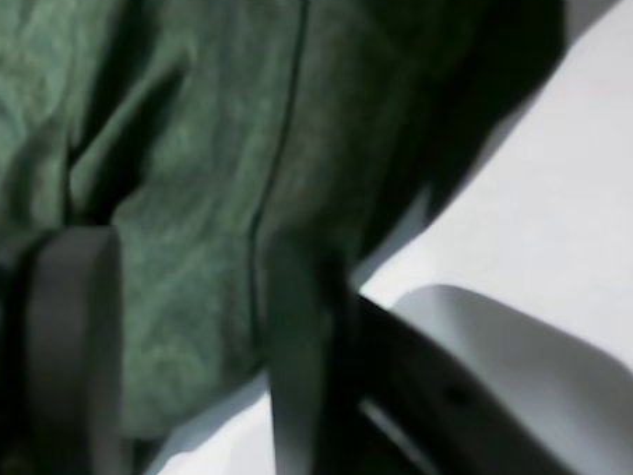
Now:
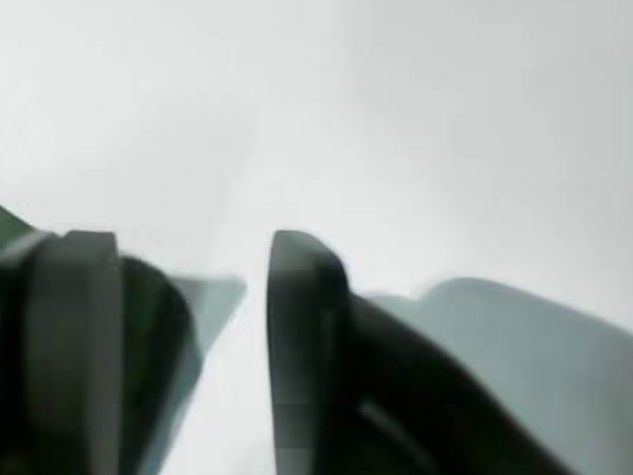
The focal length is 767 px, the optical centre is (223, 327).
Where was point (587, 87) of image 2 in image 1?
out of view
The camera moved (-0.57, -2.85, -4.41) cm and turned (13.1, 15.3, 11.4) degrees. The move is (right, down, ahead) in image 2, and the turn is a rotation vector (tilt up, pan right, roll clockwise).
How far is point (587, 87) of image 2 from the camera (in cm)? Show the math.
In image 1: out of view, so can't triangulate
Depth by eye ≈ 15.6 cm
